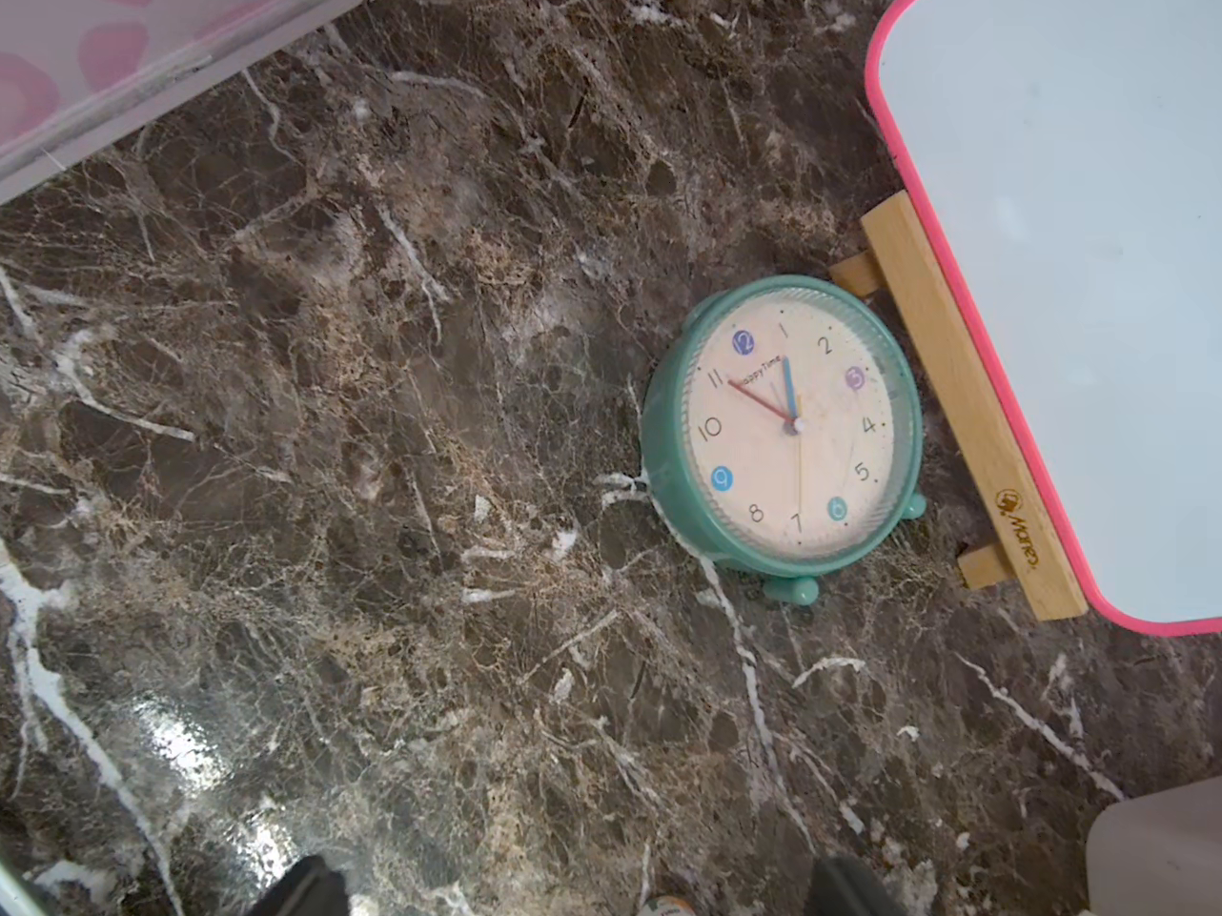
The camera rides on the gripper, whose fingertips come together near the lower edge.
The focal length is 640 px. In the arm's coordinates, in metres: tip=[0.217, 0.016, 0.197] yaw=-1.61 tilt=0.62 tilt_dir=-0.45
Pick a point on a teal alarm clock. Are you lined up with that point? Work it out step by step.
Teal alarm clock: pixel (784, 399)
Going straight down, the gripper lands at: (456, 692)
Error right in the image ≈ 0.137 m
Error up in the image ≈ 0.119 m
Image right, in the arm's axes = (cos(yaw), sin(yaw)) = (cos(-1.61), sin(-1.61)) = (-0.039, -0.999)
Image up, in the arm's axes = (-sin(yaw), cos(yaw)) = (0.999, -0.039)
Move = error right × image right + error up × image up = 0.137 × (-0.039, -0.999) + 0.119 × (0.999, -0.039) = (0.114, -0.142) m
Target = tip + move = (0.217, 0.016) + (0.114, -0.142) = (0.331, -0.126) m
Distance to move = √(0.114² + (-0.142)²) = 0.182 m
Lined up (within 0.02 m)? 0.182 ≥ 0.02, so no
